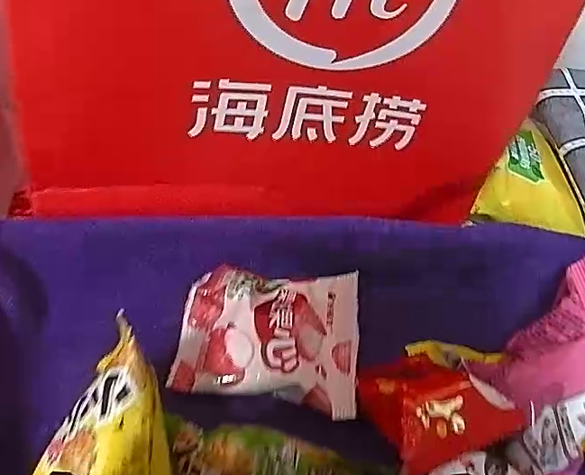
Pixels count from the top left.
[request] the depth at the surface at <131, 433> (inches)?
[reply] 5.5in.
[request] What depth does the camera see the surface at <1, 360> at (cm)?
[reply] 18.5cm.
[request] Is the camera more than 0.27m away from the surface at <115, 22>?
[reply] No.
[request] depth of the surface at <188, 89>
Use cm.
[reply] 19.6cm.
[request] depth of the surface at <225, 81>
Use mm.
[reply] 197mm.
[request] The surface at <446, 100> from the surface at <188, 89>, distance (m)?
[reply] 0.105m.
